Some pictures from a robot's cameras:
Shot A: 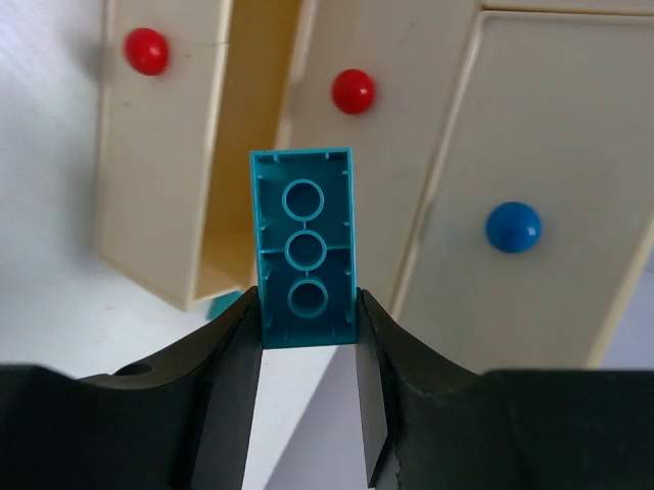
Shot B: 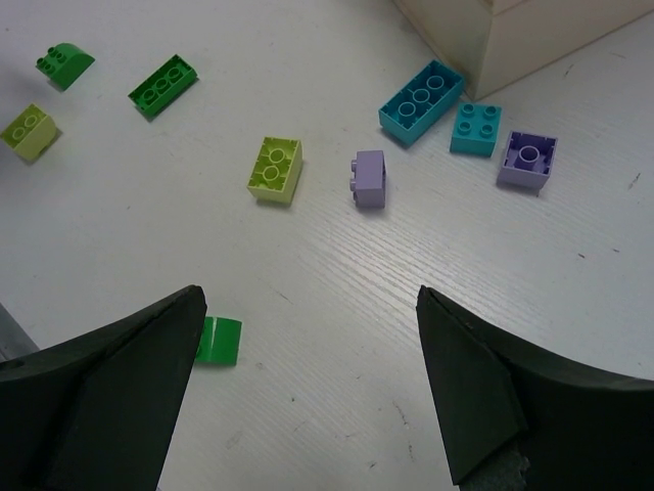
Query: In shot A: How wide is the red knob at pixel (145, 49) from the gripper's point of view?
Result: Looks like 0.018 m.
